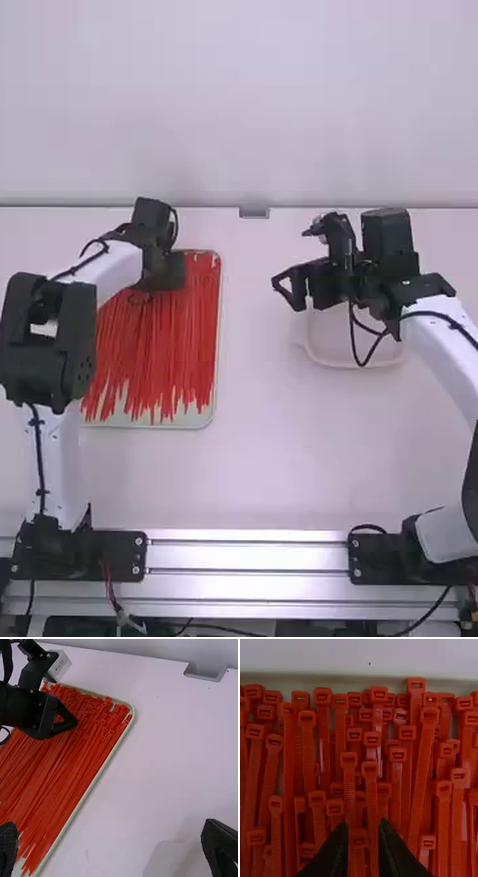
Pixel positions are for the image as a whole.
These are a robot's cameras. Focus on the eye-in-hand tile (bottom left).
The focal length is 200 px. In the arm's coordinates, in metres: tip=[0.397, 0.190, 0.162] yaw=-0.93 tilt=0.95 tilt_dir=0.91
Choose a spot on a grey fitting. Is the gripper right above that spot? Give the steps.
Grey fitting: pixel (206, 672)
Going straight down, the gripper lands at: (162, 845)
Gap right in the picture: about 0.112 m
Gap up in the picture: about 0.282 m
Picture right, in the arm's axes = (cos(yaw), sin(yaw)) = (cos(-0.93), sin(-0.93)) = (0.598, -0.802)
Picture up, in the arm's axes = (-sin(yaw), cos(yaw)) = (0.802, 0.598)
Move = gap right * picture right + gap up * picture up = 0.112 * (0.598, -0.802) + 0.282 * (0.802, 0.598) = (0.293, 0.079) m
Goal = tip + move = (0.397, 0.190) + (0.293, 0.079) = (0.690, 0.269) m
Length of the move = sqrt(0.293^2 + 0.079^2) = 0.303 m
Lined up (within 0.02 m)? 0.303 >= 0.02, so no
